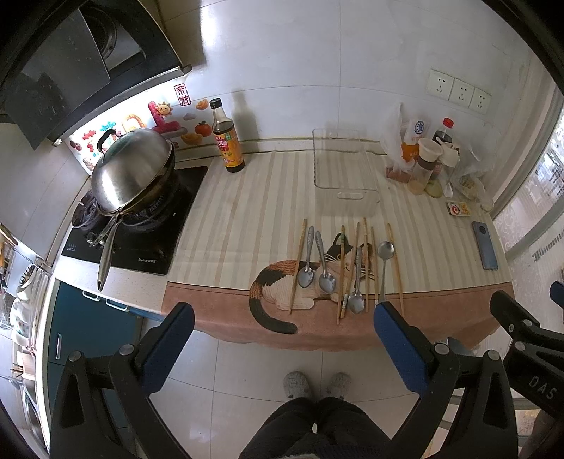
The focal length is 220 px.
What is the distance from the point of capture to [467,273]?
407mm

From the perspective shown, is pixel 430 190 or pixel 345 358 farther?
pixel 345 358

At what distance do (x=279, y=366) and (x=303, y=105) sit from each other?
1.176 m

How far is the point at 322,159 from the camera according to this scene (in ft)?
2.121

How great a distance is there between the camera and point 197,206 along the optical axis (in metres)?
0.597

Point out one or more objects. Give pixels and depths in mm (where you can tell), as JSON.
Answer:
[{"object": "clear plastic bin", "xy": [344, 173]}, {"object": "lidded wok", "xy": [134, 173], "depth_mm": 434}, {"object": "sauce bottle", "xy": [227, 138], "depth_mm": 545}]

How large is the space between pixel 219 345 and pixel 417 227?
1138 millimetres

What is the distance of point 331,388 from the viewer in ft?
2.905

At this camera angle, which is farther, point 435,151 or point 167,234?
point 167,234

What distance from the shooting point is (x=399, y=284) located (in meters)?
0.424

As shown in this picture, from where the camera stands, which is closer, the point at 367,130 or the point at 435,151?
the point at 435,151

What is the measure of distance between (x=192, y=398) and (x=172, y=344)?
1.303 metres

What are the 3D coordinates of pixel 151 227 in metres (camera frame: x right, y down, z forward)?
(-0.395, -0.039, 0.560)

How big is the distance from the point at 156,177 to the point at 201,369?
1.078 metres

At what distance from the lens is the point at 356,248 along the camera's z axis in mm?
484

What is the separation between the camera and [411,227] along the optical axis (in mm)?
494

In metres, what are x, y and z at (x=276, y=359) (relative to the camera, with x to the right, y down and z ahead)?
(-0.036, 0.644, 1.039)

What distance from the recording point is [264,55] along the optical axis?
0.410 meters
